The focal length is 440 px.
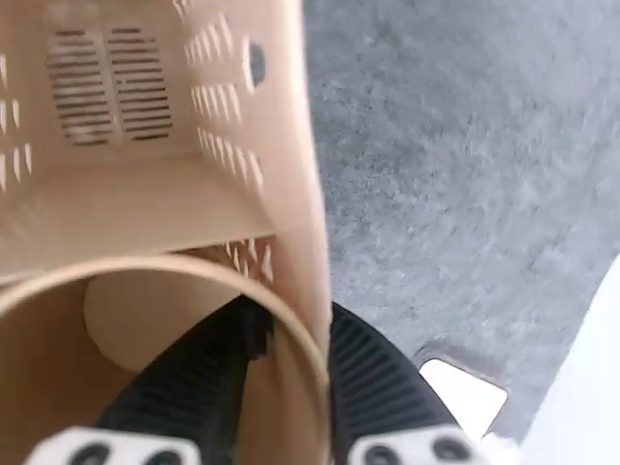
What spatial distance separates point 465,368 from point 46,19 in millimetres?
317

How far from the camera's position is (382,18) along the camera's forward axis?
22.7 cm

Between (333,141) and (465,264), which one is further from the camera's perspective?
(465,264)

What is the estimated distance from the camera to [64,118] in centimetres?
18.0

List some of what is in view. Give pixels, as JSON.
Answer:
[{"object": "brown paper cup", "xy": [86, 387]}]

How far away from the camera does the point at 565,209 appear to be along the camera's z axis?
0.311 m

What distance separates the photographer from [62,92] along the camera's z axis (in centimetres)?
18.1

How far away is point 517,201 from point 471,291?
0.068 metres

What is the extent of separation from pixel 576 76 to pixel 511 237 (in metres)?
0.111

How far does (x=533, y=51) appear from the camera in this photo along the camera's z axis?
0.869 ft

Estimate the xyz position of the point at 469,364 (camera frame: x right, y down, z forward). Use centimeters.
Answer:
(11.0, 9.7, 32.2)

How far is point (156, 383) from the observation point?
0.297ft

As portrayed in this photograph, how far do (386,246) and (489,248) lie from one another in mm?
80

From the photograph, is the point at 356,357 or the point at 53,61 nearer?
the point at 356,357

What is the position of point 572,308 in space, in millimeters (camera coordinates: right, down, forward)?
(198, 59, 343)

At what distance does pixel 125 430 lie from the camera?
0.259 feet

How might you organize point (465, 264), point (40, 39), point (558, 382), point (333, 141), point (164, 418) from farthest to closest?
point (558, 382), point (465, 264), point (333, 141), point (40, 39), point (164, 418)

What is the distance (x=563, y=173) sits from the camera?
0.301m
